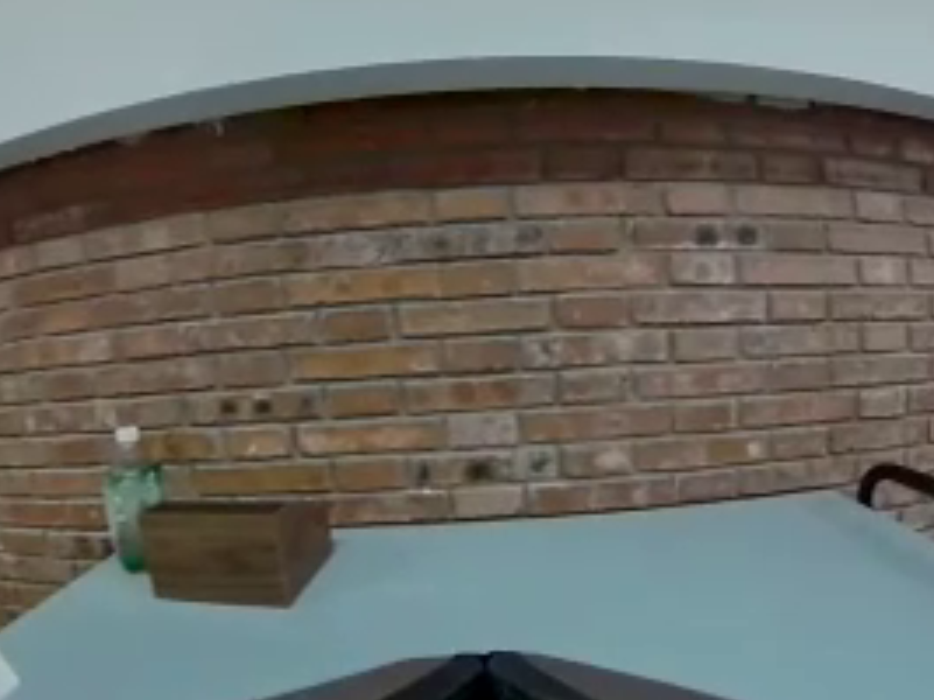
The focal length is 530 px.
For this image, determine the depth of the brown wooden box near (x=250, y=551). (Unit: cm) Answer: 55.1
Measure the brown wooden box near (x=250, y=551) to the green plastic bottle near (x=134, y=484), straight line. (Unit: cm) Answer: 22.5
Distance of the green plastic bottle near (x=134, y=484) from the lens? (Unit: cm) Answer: 62.6
